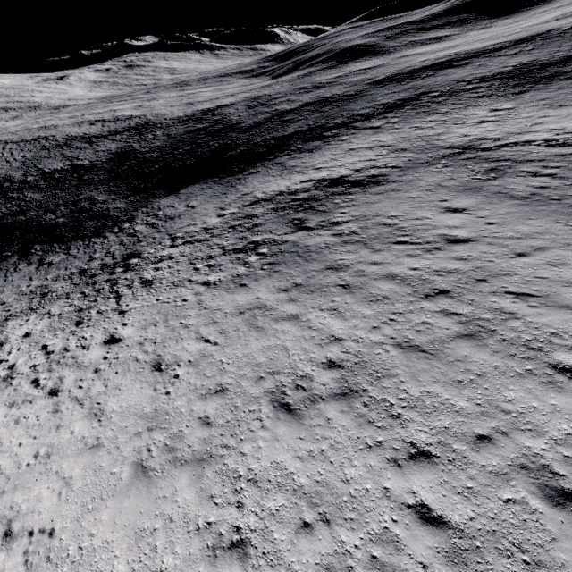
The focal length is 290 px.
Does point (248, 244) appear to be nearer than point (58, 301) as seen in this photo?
Yes

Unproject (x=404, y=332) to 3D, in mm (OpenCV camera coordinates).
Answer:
(3772, 1495, 9109)

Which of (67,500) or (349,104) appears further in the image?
(349,104)

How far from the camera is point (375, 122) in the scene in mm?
32281

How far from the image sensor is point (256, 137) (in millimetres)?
43438

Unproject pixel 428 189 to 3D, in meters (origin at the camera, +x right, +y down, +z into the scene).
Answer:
(8.54, -5.81, 17.14)

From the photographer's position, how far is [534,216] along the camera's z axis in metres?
12.1

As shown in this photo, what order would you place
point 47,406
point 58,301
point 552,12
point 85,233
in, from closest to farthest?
point 47,406, point 58,301, point 85,233, point 552,12

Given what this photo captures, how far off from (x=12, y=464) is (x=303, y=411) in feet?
32.5

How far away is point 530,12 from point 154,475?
4833 inches

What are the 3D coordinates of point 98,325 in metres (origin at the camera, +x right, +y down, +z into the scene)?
(-11.01, 2.34, 16.81)

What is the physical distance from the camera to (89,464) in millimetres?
8453

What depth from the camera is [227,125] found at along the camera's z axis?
5309 centimetres

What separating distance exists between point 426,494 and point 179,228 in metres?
27.9

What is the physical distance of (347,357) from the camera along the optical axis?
8977mm

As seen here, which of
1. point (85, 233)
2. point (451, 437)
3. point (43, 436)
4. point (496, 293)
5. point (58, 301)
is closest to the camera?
point (451, 437)

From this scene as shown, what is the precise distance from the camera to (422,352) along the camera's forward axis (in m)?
8.32

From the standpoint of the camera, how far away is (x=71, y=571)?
20.3ft

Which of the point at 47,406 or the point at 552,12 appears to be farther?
the point at 552,12

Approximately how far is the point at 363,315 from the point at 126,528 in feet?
28.6

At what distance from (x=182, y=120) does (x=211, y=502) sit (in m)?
77.2

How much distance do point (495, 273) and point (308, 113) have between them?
4392 centimetres

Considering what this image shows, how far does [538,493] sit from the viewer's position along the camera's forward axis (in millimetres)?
5168
